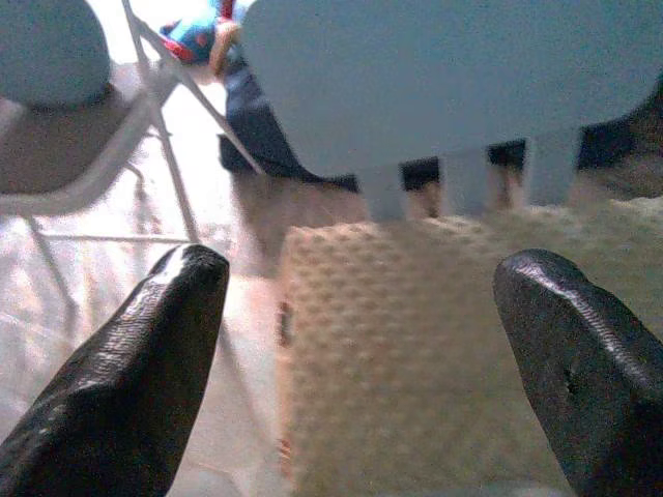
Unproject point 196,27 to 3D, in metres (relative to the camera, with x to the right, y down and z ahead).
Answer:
(-0.461, -0.736, 1.396)

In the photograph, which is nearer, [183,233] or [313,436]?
[313,436]

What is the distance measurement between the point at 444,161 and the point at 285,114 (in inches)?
6.70

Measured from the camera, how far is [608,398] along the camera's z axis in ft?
0.201

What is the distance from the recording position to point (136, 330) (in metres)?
0.066

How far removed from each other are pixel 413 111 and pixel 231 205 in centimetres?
74.8

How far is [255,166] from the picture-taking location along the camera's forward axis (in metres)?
1.048

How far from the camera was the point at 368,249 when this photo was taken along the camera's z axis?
1.426 ft

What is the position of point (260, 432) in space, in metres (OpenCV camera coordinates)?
(-0.135, 0.330, 0.760)

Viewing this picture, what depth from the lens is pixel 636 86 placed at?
38.1 cm

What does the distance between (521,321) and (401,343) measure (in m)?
0.294

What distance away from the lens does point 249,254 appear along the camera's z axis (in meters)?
0.967

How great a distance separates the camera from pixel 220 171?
44.68 inches

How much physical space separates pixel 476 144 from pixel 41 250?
3.071 ft

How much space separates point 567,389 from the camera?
0.236 ft

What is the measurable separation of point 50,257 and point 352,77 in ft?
2.908

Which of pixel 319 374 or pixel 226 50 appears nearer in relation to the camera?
pixel 319 374

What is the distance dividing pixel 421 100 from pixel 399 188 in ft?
0.336

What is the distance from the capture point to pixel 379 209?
46.9 cm

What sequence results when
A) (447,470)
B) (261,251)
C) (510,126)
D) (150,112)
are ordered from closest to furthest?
(447,470)
(510,126)
(150,112)
(261,251)

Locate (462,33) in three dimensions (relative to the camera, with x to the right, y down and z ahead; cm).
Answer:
(10.3, -17.5, 34.2)

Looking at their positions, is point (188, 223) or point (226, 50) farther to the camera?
point (226, 50)

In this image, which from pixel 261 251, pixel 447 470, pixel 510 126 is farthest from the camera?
pixel 261 251
